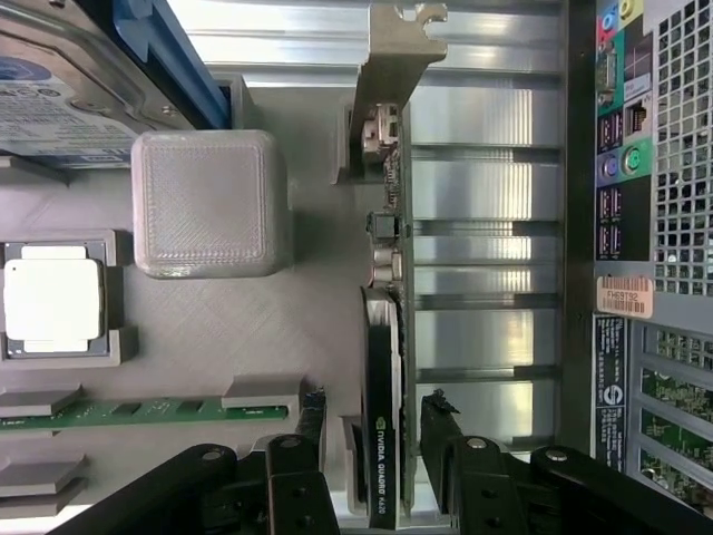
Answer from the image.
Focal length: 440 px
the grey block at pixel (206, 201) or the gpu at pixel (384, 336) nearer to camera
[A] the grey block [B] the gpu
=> A
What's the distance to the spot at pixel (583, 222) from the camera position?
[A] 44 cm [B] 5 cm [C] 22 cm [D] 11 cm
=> C
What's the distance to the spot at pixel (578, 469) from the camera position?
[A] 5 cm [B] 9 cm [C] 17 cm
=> B
